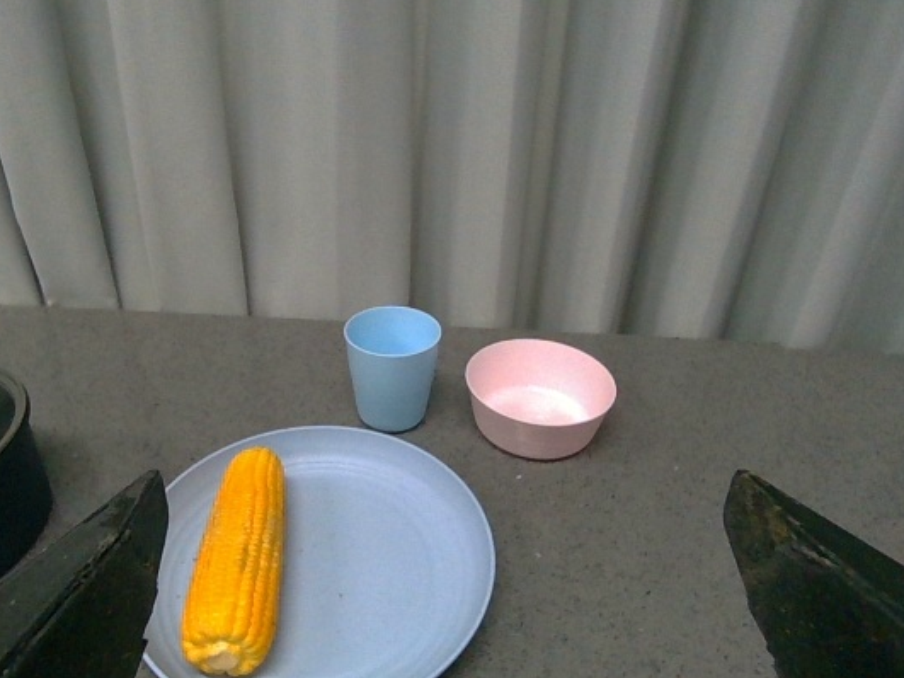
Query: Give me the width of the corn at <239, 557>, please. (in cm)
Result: Roughly 4.9 centimeters.
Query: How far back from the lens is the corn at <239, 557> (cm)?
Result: It's 38.3 centimeters away.
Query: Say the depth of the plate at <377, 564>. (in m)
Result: Roughly 0.439 meters from the viewpoint.
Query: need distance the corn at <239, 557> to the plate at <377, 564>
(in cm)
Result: Approximately 9.8 centimeters.
